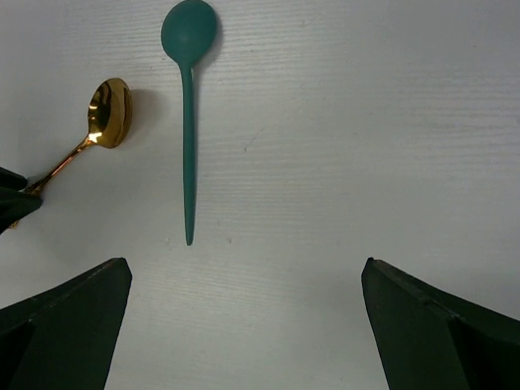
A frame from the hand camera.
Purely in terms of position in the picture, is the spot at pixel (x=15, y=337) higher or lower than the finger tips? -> lower
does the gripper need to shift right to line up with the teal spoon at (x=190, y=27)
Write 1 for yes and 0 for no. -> 0
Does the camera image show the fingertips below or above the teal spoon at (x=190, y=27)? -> below
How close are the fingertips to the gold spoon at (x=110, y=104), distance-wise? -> 182 mm
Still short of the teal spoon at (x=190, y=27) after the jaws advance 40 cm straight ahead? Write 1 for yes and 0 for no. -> 0
